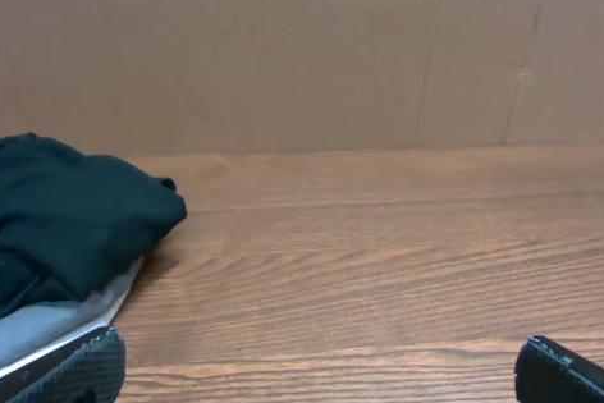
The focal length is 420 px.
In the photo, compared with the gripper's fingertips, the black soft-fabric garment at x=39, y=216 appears higher.
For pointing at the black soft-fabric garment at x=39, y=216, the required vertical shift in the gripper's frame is down.
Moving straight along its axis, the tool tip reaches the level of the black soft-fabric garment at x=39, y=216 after 171 mm.
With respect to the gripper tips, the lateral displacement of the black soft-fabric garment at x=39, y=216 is 189 mm left.
